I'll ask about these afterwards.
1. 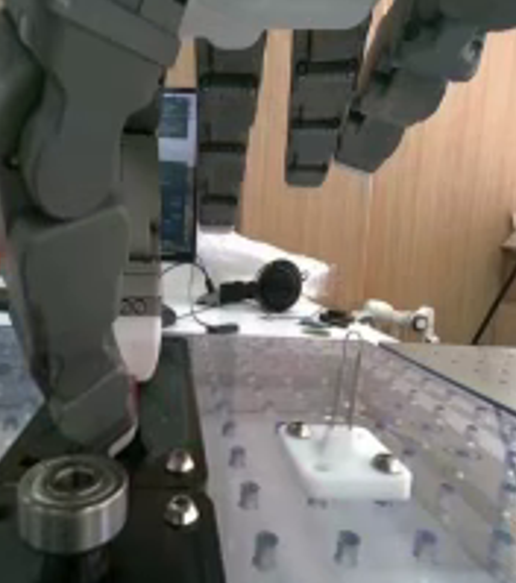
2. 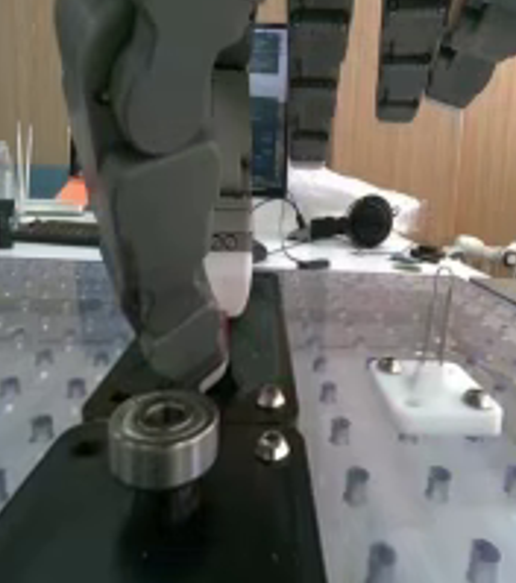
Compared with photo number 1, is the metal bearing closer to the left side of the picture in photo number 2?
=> no
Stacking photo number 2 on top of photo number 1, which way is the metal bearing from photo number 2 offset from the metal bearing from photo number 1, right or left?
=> right
